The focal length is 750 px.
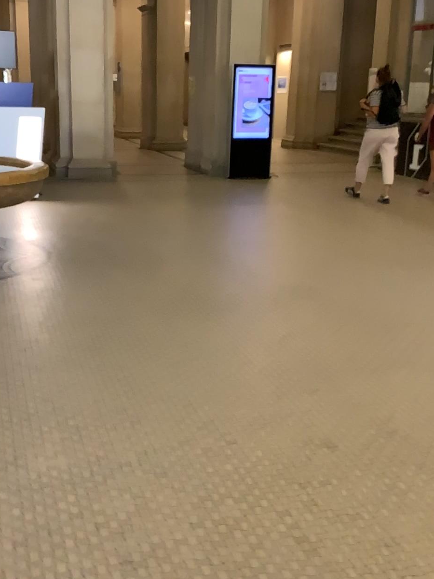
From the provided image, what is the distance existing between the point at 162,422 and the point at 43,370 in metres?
0.87

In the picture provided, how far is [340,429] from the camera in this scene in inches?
130

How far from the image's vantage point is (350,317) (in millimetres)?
4874

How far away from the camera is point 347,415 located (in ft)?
11.3

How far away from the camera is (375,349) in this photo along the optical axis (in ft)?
14.2

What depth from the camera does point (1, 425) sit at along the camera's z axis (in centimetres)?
321

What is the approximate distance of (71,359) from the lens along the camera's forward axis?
4.02 metres

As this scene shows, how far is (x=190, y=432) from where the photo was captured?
10.6 feet

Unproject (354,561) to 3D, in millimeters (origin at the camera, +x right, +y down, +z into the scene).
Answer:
(431, 857, 2387)

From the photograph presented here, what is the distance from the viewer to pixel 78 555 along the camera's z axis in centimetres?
235

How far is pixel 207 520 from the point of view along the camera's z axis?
2.58 meters

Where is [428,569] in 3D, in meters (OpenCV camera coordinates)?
(0.65, 0.87, 2.37)

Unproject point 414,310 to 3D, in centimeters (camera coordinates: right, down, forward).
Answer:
(131, 14, 508)
